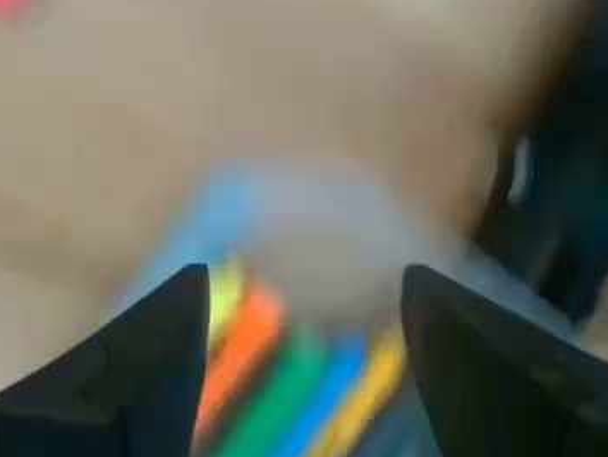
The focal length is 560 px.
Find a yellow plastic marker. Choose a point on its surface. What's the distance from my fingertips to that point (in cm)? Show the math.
Where the fingertips would meet: at (318, 288), depth: about 10.9 cm
Yellow plastic marker: at (224, 275), depth: about 22.1 cm
Ahead = object depth - fingertip depth = 22.1 - 10.9 = 11.2 cm
Right of the fingertips: about -2.6 cm
Down from the fingertips: about 1.4 cm
Total distance = sqrt(ahead^2 + right^2 + down^2) = sqrt(11.2^2 + (-2.6)^2 + 1.4^2) = 11.6 cm
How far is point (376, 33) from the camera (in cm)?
21.9
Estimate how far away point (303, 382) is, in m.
0.232
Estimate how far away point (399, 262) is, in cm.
24.8
